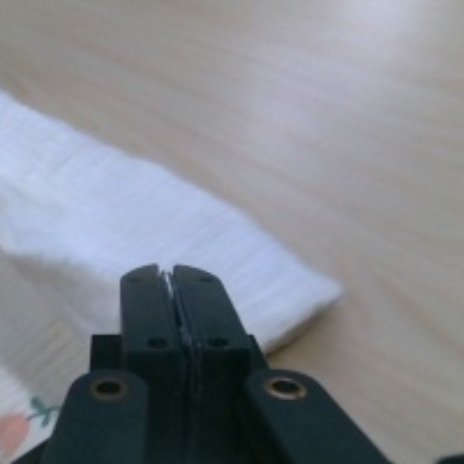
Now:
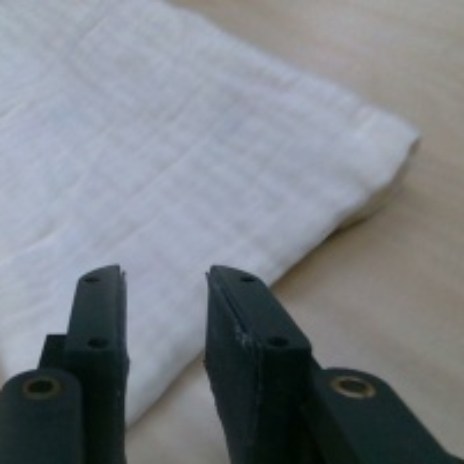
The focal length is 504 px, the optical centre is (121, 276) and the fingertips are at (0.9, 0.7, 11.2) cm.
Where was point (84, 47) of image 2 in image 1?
[57, 180]
